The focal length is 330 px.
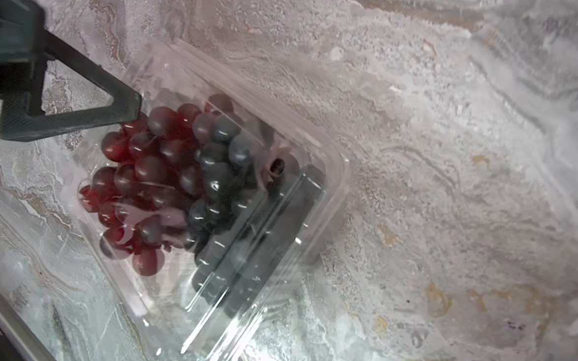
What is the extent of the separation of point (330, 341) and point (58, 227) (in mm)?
312

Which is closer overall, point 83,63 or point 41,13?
point 41,13

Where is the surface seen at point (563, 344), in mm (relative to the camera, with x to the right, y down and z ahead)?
(126, 70, 138)

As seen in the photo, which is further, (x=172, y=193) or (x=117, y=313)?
(x=117, y=313)

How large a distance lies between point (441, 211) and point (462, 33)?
0.334ft

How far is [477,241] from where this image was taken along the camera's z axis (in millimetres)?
167

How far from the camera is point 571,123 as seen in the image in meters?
0.162

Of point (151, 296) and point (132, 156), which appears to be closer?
point (132, 156)

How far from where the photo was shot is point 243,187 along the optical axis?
0.563 ft

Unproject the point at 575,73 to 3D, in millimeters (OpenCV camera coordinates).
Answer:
(147, -50, 167)

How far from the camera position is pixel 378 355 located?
174mm

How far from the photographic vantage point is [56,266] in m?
0.340

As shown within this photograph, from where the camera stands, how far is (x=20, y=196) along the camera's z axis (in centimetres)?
40.7

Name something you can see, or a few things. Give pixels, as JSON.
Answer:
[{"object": "clear box", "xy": [338, 165]}]

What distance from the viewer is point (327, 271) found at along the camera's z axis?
20.2cm

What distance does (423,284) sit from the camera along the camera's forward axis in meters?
0.174

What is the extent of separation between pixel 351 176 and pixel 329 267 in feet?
0.183

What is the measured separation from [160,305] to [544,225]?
0.855ft
